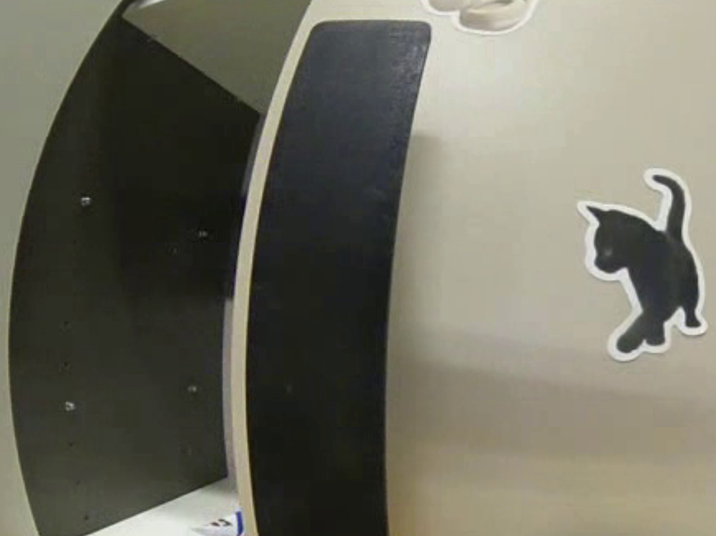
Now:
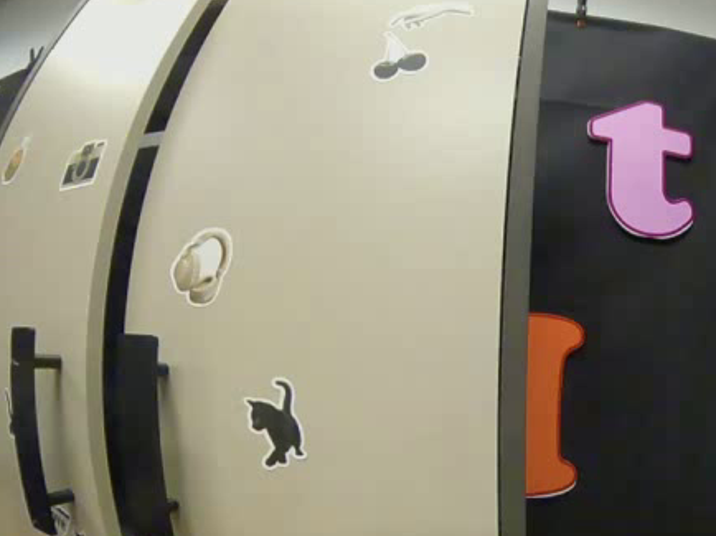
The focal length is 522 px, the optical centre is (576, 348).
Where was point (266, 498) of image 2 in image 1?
[610, 420]
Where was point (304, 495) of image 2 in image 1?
[698, 409]
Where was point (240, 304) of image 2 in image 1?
[579, 44]
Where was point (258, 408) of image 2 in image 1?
[617, 222]
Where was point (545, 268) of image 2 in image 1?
out of view
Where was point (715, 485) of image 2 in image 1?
out of view
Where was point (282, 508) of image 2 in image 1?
[645, 440]
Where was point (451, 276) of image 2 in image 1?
out of view
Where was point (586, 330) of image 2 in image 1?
out of view
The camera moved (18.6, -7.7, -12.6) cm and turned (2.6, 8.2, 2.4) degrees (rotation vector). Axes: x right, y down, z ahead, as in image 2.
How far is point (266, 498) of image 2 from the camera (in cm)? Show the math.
Same point in image 1: (610, 420)
Lens distortion: too large to triangulate
Depth by eye ≈ 27.6 cm
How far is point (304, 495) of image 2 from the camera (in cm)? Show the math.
Same point in image 1: (698, 409)
Lens distortion: too large to triangulate
Depth by eye ≈ 28.3 cm
